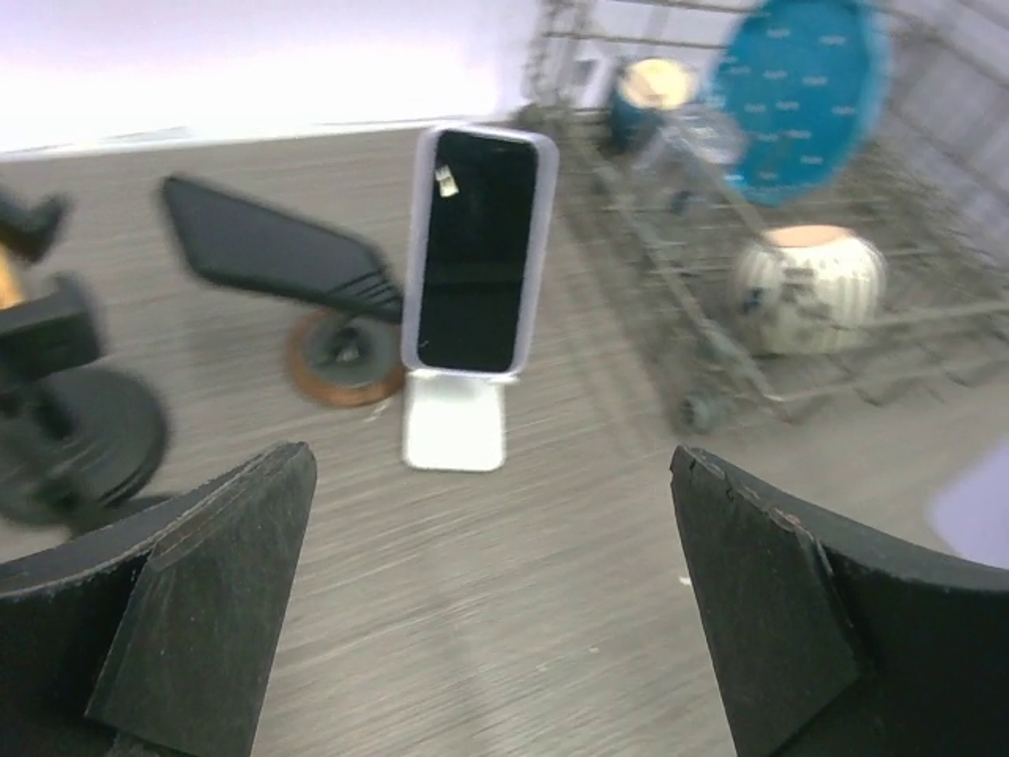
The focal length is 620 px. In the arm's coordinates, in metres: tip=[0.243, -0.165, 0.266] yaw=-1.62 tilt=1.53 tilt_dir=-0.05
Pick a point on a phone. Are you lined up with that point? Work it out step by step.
Phone: at (484, 180)
Going straight down, the gripper lands at: (423, 682)
Gap right in the image ≈ 0.008 m
Gap up in the image ≈ 0.234 m
Image right, in the arm's axes = (cos(yaw), sin(yaw)) = (cos(-1.62), sin(-1.62)) = (-0.049, -0.999)
Image up, in the arm's axes = (-sin(yaw), cos(yaw)) = (0.999, -0.049)
Move = gap right × image right + gap up × image up = 0.008 × (-0.049, -0.999) + 0.234 × (0.999, -0.049) = (0.233, -0.019) m
Goal = tip + move = (0.243, -0.165) + (0.233, -0.019) = (0.476, -0.184) m
Distance to move = √(0.233² + (-0.019)²) = 0.234 m
Lined up (within 0.02 m)? 0.234 ≥ 0.02, so no
